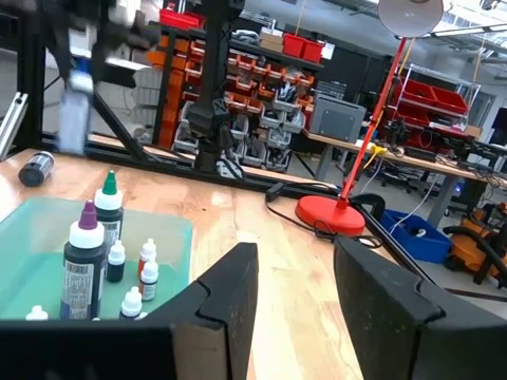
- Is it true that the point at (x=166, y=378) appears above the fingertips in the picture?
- no
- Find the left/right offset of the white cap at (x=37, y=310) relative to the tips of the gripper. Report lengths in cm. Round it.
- left: 19 cm
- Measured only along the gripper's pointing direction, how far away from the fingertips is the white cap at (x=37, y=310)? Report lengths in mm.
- approx. 118 mm
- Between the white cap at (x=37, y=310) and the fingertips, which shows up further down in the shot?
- the white cap at (x=37, y=310)
